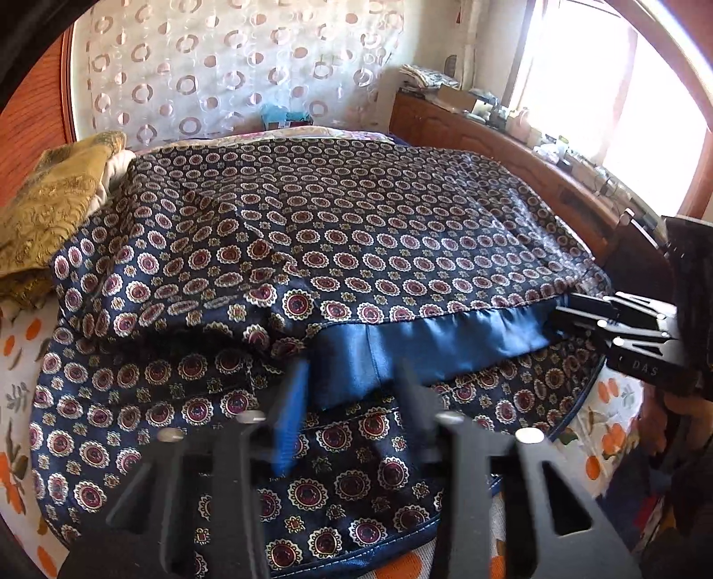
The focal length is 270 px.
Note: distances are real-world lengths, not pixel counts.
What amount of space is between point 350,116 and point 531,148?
52.31 inches

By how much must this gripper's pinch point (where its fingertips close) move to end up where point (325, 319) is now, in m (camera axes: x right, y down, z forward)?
(-0.011, -0.025, 0.000)

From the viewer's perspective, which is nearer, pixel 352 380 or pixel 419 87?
pixel 352 380

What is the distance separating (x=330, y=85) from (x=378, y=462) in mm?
2184

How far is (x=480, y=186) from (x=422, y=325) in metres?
0.261

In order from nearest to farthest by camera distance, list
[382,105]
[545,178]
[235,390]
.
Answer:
[235,390] → [545,178] → [382,105]

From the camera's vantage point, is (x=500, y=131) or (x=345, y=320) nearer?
(x=345, y=320)

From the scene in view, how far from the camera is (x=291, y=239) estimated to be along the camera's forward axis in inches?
6.82

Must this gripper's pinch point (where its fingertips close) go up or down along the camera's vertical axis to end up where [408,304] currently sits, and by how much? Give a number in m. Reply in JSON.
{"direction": "up", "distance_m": 0.032}

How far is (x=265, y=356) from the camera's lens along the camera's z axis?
124mm

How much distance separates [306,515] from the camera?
8.3 centimetres

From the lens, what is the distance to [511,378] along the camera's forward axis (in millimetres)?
145

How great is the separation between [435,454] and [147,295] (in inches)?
6.19

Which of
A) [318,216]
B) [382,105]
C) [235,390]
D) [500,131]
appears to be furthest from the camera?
[382,105]

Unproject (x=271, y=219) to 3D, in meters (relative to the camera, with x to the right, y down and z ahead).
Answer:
(-0.055, -0.057, 0.183)

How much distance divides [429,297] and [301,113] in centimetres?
200.3

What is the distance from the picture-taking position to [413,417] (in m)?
0.081

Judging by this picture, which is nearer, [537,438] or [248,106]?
[537,438]

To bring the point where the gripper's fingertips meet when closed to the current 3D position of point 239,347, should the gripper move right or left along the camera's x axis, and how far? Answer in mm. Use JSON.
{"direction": "left", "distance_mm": 51}

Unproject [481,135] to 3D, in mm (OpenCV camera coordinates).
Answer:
(786, -973, 1273)

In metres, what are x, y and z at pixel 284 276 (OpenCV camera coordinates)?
(-0.035, -0.012, 0.143)

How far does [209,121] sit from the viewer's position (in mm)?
1439

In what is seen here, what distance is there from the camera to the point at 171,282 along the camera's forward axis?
137mm

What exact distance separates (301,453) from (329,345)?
50mm

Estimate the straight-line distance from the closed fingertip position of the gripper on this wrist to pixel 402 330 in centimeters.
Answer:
3.4

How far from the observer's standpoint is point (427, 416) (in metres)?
0.079

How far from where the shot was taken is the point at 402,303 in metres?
0.152
